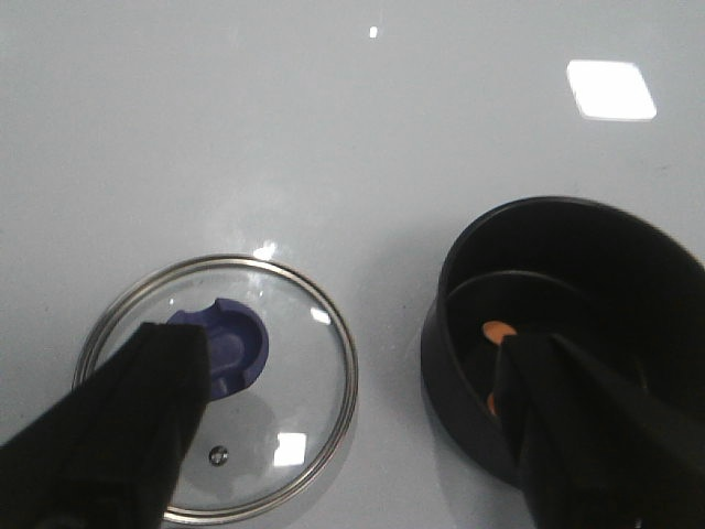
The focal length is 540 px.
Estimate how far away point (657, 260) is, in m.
0.326
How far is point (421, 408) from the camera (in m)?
0.353
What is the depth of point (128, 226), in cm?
40.3
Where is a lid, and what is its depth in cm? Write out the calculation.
Pixel: (268, 435)
Endpoints: (154, 273), (302, 488)
Size in the image = sqrt((302 - 154)^2 + (488 - 273)^2) = 261 px
True size ≈ 17.6 cm
Depth = focal length * true size / size in the image = 540 * 17.6 / 261 = 36.4 cm
